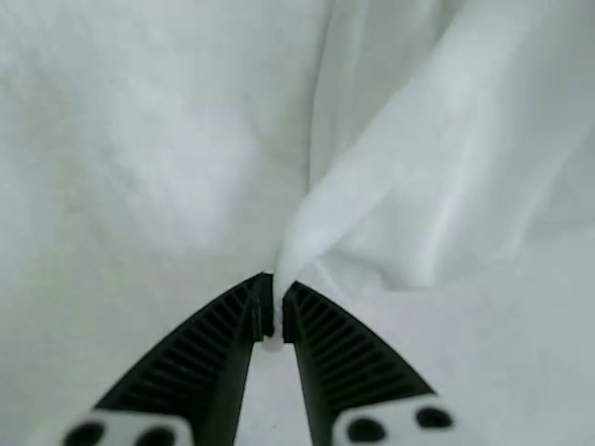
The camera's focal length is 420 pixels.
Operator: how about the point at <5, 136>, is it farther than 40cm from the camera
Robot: No
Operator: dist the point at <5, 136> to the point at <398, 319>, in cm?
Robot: About 15.3cm
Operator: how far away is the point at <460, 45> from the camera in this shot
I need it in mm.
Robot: About 125mm
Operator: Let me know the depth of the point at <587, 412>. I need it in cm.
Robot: About 13.6cm
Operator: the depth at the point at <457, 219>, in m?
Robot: About 0.136m
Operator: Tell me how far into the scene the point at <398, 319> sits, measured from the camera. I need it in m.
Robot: About 0.140m
